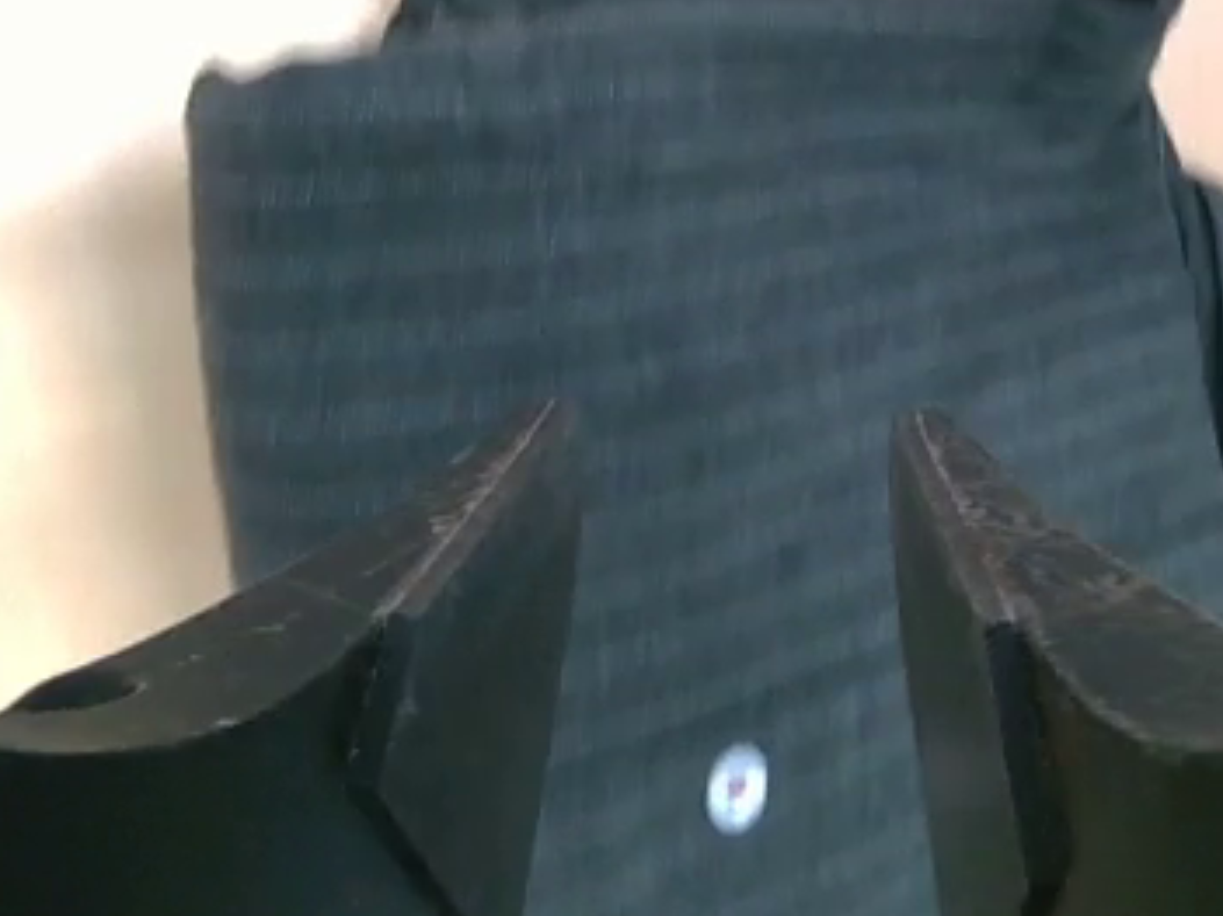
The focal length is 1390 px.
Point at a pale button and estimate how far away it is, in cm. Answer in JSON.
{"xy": [736, 792], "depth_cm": 24.6}
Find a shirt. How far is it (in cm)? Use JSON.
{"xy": [709, 196], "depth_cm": 24.1}
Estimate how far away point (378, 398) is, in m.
0.218
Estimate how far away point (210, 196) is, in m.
0.209
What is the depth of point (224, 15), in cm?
23.5
